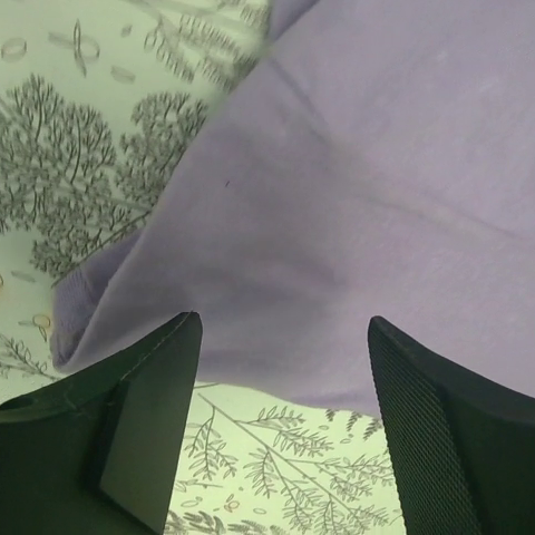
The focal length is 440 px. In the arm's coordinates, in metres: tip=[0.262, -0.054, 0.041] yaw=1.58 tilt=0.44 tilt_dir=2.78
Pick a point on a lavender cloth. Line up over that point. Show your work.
Lavender cloth: at (428, 164)
Going straight down, the gripper lands at: (272, 295)
Error right in the picture ≈ 0.054 m
Error up in the picture ≈ 0.049 m
Picture right, in the arm's axes = (cos(yaw), sin(yaw)) = (cos(1.58), sin(1.58)) = (-0.009, 1.000)
Picture up, in the arm's axes = (-sin(yaw), cos(yaw)) = (-1.000, -0.009)
Move = error right * picture right + error up * picture up = 0.054 * (-0.009, 1.000) + 0.049 * (-1.000, -0.009) = (-0.049, 0.054) m
New position = tip + move = (0.262, -0.054) + (-0.049, 0.054) = (0.213, 0.000) m
Distance to move = sqrt((-0.049)^2 + 0.054^2) = 0.073 m
Already lined up (within 0.02 m)? 0.073 >= 0.02, so no
